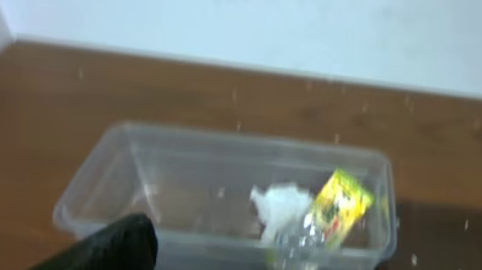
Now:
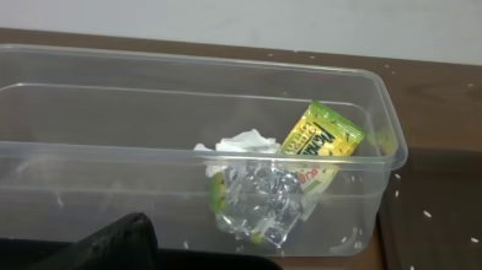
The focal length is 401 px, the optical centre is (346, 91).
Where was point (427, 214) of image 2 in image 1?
[414, 261]
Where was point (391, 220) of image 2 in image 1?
[387, 264]
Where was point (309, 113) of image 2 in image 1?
[334, 178]
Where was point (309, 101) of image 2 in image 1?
[335, 166]
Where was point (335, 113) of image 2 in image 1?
[353, 179]
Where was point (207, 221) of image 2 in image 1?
[261, 267]
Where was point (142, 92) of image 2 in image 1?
[214, 155]
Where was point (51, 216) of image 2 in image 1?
[166, 260]
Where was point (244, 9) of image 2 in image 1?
[288, 44]
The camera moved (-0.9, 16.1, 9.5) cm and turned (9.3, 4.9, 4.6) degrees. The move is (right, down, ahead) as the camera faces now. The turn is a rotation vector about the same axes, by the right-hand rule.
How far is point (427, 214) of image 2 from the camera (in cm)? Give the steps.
Same point in image 1: (414, 261)
Lens distortion: small
With the camera's turn undone = (414, 261) rotated by (-9.3, -4.9, -4.6) degrees = (401, 336)
Disparity in y = 336 - 214 = 122 px
Pixels from centre = 336 - 91 = 245 px
Depth = (focal length × move down - pixels from centre × move ahead) / disparity = (401 × 16.1 - 245 × 9.5) / 122 = (6456.1 - 2327.5) / 122 = 4128.6 / 122 = 33.8 cm
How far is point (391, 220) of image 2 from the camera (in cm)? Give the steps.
Same point in image 1: (387, 264)
Lens distortion: small
With the camera's turn undone = (387, 264) rotated by (-9.3, -4.9, -4.6) degrees = (372, 343)
Disparity in y = 343 - 220 = 123 px
Pixels from centre = 343 - 91 = 252 px
Depth = (focal length × move down - pixels from centre × move ahead) / disparity = (401 × 16.1 - 252 × 9.5) / 123 = (6456.1 - 2394) / 123 = 4062.1 / 123 = 33.0 cm
